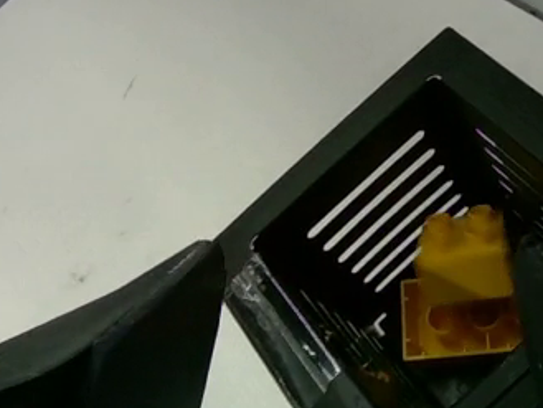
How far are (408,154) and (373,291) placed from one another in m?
0.07

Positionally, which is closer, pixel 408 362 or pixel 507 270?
pixel 507 270

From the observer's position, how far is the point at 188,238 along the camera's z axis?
378 mm

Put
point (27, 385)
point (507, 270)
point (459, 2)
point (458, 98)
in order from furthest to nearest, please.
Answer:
1. point (459, 2)
2. point (507, 270)
3. point (458, 98)
4. point (27, 385)

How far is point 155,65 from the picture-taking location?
0.45 metres

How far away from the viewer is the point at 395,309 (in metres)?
0.28

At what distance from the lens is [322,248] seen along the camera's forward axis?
21.9 centimetres

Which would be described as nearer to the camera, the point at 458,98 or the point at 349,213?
the point at 458,98

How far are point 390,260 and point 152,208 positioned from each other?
189mm

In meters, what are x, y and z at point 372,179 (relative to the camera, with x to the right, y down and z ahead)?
(0.033, -0.008, 0.211)

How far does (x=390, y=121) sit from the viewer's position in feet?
0.63

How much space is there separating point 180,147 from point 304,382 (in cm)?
25.9

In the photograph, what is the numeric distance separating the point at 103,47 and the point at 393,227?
0.32m

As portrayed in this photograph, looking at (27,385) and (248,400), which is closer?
(27,385)

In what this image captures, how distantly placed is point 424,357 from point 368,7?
0.735 feet

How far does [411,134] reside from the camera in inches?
7.89

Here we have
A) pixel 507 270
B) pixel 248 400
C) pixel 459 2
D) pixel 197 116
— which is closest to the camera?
pixel 507 270

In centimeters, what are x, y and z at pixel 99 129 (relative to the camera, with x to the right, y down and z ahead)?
(-11.2, -5.0, 45.0)

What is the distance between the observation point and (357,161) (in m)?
0.20

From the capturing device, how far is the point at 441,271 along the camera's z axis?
21.5 centimetres

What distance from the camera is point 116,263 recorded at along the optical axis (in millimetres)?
395

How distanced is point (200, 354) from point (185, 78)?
0.32m

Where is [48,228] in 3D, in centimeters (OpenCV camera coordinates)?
(-13.8, 1.5, 43.4)
